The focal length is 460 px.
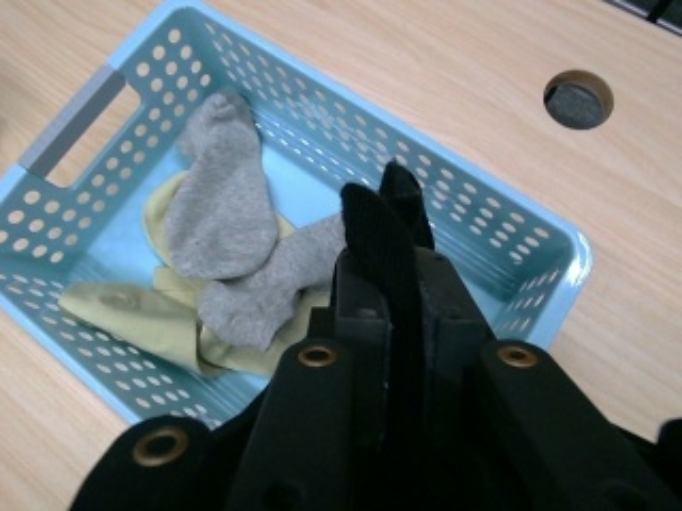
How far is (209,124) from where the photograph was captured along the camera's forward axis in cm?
32.3

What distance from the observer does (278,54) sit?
0.886 feet

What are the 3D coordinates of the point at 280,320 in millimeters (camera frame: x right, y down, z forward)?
(-37, 39, 281)

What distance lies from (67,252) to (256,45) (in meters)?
0.193

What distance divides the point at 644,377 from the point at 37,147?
0.395 metres

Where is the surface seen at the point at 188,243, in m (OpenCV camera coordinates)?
(-0.099, -0.008, 0.301)

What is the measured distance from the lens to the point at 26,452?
0.313 m

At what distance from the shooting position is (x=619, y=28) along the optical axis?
34.0 centimetres

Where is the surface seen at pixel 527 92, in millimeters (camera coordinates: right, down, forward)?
(137, -120, 336)

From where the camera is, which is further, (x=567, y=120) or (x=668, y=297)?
(x=567, y=120)

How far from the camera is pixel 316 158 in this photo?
337 mm

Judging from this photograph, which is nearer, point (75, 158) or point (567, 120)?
point (567, 120)

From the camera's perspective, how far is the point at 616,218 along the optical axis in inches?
12.20

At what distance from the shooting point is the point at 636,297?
0.976ft

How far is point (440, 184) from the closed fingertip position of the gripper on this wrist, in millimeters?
175

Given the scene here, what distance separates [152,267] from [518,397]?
0.311 m

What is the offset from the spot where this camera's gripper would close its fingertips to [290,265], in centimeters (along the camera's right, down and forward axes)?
(-4.3, -0.2, 18.6)

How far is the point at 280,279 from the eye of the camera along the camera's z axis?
29.5 cm

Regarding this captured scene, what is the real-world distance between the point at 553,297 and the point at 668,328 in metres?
0.130

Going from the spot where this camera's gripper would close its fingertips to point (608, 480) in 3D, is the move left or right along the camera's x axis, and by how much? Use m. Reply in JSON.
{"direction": "right", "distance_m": 0.018}

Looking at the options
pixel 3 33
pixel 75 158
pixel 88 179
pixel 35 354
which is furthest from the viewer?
pixel 3 33

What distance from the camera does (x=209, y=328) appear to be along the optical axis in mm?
280

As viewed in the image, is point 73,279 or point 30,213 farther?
point 73,279

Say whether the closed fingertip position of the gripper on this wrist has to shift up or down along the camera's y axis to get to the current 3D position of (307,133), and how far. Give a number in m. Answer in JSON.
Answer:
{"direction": "up", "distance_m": 0.097}

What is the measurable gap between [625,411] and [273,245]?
24.7 cm

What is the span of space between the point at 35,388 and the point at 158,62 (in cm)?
23.8

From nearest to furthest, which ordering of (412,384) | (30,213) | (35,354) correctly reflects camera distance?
(412,384) < (30,213) < (35,354)
